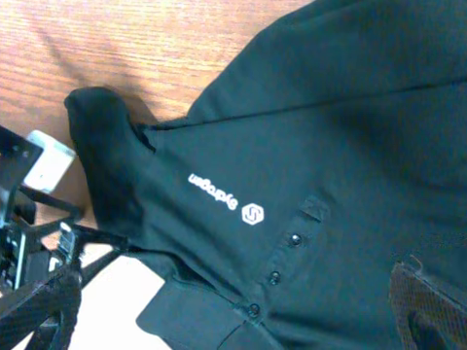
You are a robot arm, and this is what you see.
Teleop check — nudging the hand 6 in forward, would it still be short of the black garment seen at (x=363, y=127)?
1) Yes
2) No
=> 1
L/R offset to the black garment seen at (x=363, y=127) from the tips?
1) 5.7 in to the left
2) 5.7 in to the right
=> 2
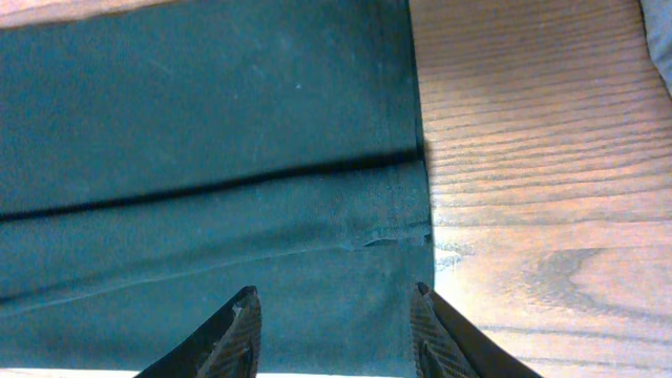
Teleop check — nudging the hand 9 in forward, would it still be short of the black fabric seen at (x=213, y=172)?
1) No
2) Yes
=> 1
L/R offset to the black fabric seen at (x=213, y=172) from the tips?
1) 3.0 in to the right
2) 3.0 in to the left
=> 2
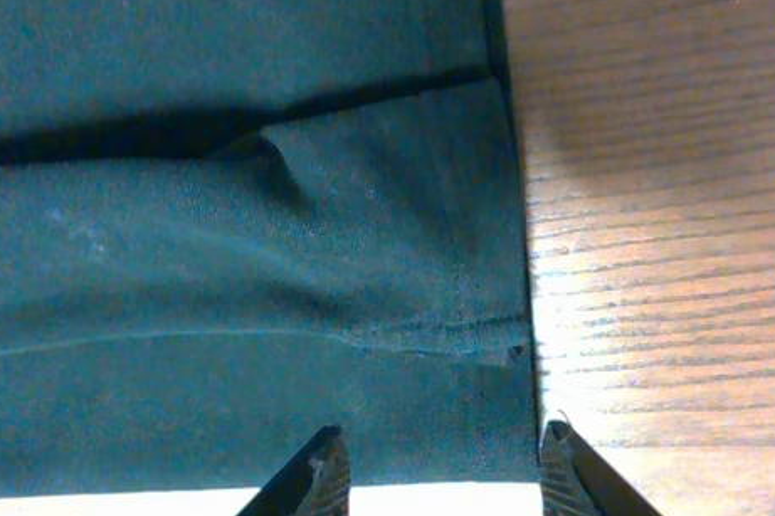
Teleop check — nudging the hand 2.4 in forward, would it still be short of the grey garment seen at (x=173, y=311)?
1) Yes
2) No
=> 1
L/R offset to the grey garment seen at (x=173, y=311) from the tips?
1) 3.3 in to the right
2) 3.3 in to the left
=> 2
